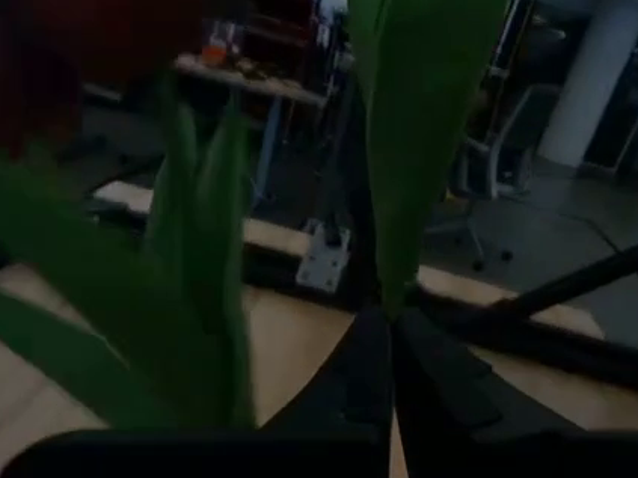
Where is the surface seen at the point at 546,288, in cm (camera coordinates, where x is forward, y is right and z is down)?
(54.4, 26.3, 5.7)

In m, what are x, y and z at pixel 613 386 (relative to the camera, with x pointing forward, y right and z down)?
(0.559, 0.354, 0.178)

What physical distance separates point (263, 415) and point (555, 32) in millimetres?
5087

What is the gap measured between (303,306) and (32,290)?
0.277 m

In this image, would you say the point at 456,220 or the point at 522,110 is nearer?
the point at 522,110

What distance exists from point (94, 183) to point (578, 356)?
276.0 cm

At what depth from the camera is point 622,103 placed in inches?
186.50

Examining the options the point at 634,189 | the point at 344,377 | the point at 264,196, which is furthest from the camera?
the point at 634,189

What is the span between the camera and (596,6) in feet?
14.520

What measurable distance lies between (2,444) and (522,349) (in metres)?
0.516

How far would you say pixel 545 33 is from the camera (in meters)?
4.414

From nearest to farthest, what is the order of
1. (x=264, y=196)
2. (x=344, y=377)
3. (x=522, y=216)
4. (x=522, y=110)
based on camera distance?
(x=344, y=377) → (x=522, y=110) → (x=264, y=196) → (x=522, y=216)

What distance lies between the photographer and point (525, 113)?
9.193ft

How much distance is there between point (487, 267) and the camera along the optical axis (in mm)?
3048

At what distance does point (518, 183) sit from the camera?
3022 mm

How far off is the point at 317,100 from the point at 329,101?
0.167 metres

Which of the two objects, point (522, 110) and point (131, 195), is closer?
point (131, 195)

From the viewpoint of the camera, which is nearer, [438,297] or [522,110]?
[438,297]

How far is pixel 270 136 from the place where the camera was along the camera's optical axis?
2.963 m

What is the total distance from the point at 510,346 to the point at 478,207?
3723 mm

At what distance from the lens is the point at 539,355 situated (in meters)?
0.572

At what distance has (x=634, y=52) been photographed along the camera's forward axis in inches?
179.49

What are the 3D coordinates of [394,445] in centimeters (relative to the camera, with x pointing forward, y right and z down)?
(39.5, 6.3, 17.0)
